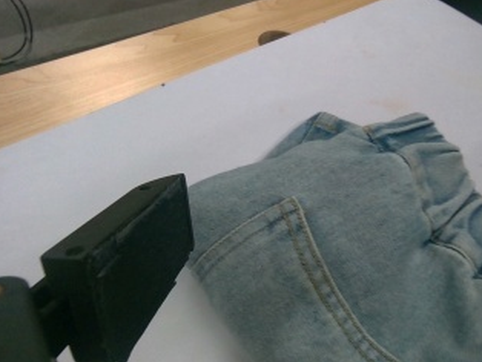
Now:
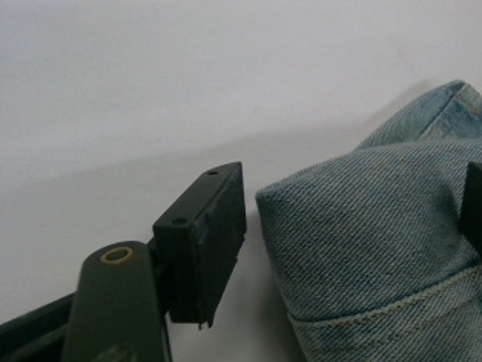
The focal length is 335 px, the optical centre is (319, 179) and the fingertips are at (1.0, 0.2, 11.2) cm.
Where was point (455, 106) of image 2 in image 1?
[315, 130]
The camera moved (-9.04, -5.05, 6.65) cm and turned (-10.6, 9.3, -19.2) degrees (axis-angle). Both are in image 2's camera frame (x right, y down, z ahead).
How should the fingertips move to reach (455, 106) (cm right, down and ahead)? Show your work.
In image 1: (315, 130)
Lens distortion: small
Without the rotation = (315, 130) rotated by (10.6, -9.3, 19.2) degrees = (288, 56)
Shift in x = 288 - 455 = -167 px
Pixels from centre = 288 - 319 = -31 px
Depth = (focal length · move right - pixels from centre · move ahead) / shift = (335 · (-9.04) - (-31) · 6.65) / (-167) = (-3028.4 - (-206.15)) / (-167) = -2822.25 / (-167) = 16.9 cm
Right of the camera = (x - centre x) · depth / focal length = (455 - 319) · 16.9 / 335 = 6.9 cm
Down from the camera = (y - centre y) · depth / focal length = (106 - 179) · 16.9 / 335 = -3.7 cm
From the fingertips = (right, down, depth) - fingertips = (6.9, -3.7, 16.9) - (1.0, 0.2, 11.2) = (5.9, -3.9, 5.7) cm
Would the fingertips close on that exact spot? no
